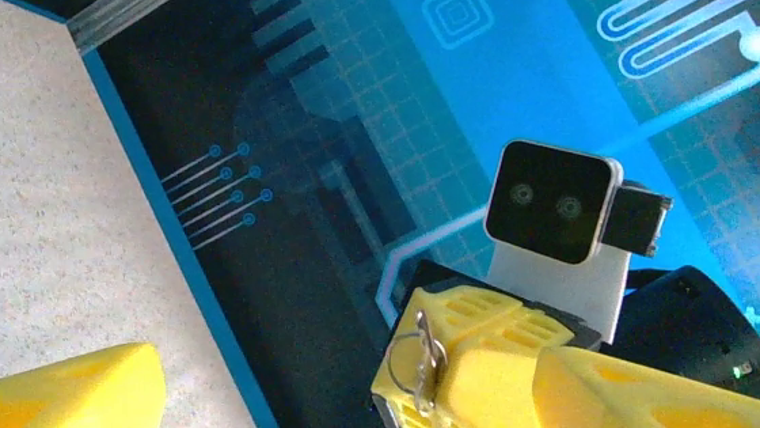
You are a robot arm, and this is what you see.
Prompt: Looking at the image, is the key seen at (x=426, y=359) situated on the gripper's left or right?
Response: Right

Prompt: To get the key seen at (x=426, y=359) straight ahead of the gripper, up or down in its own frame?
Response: Down

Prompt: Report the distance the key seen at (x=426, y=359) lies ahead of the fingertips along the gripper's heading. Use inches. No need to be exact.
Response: Approx. 1 in

